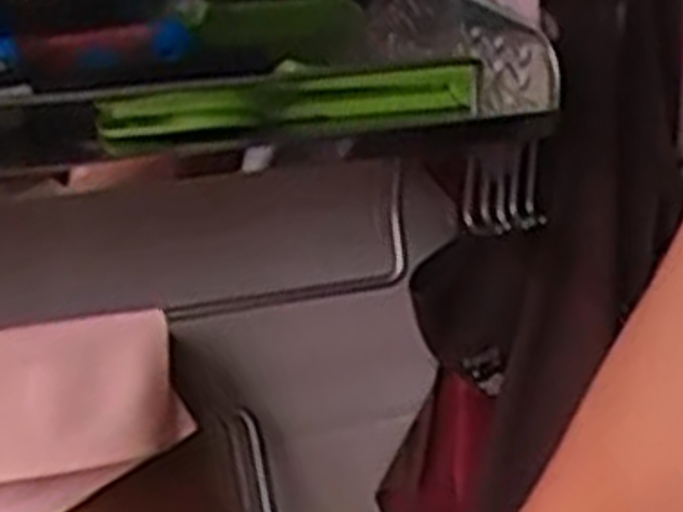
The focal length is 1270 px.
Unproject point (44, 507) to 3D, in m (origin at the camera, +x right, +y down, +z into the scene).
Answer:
(-0.139, 0.117, 0.593)

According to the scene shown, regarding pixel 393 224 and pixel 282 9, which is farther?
pixel 282 9

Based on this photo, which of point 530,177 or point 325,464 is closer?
point 530,177

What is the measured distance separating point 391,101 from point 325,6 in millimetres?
169

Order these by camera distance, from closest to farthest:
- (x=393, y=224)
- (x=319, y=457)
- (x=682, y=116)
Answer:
(x=393, y=224), (x=682, y=116), (x=319, y=457)

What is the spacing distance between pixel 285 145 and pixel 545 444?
9.58 inches

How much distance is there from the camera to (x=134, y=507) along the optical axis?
67.8 centimetres

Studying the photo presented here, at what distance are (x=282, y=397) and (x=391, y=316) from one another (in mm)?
84

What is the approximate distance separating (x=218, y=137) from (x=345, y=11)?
0.701 feet

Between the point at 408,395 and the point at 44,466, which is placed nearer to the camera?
the point at 44,466

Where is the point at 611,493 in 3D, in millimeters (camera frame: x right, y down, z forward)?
(76, 67, 357)

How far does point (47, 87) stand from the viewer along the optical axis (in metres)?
0.552

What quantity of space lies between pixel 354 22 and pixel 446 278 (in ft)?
0.622

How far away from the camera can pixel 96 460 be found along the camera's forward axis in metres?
0.567

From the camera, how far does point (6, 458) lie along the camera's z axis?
550mm

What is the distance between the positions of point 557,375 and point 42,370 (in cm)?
29.9

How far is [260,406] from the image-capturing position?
77.7 cm

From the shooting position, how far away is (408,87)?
62.1 cm

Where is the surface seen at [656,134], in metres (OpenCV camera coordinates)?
(0.173, -0.067, 0.696)

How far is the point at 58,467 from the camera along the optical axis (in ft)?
1.844

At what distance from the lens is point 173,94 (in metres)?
0.561

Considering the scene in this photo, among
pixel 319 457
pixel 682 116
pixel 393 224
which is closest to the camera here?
pixel 393 224

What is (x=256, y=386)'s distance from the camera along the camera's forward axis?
0.765m
